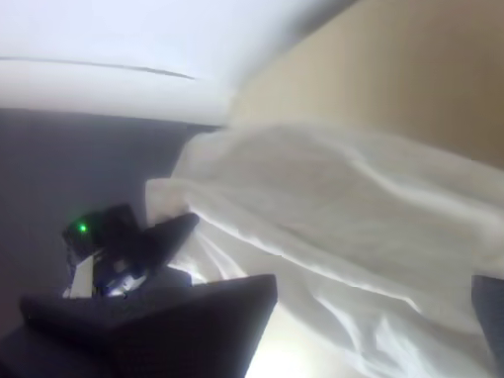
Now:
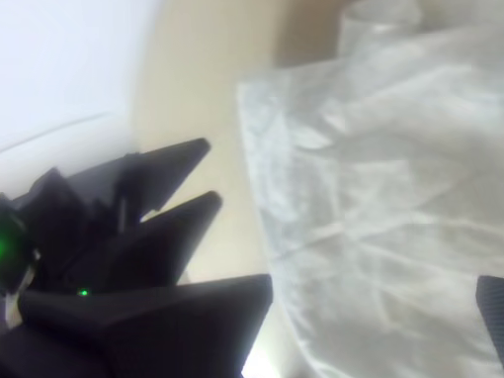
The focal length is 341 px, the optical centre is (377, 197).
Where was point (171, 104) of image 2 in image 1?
[309, 116]
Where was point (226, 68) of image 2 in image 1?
[424, 125]
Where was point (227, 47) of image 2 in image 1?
[434, 105]
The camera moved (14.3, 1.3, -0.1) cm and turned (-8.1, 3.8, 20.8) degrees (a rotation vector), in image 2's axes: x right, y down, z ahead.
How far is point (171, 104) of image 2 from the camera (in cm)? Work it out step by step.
In image 1: (309, 116)
Lens distortion: too large to triangulate
Depth: about 43.0 cm
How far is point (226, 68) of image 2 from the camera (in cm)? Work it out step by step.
In image 1: (424, 125)
Lens distortion: too large to triangulate
Depth: about 30.6 cm
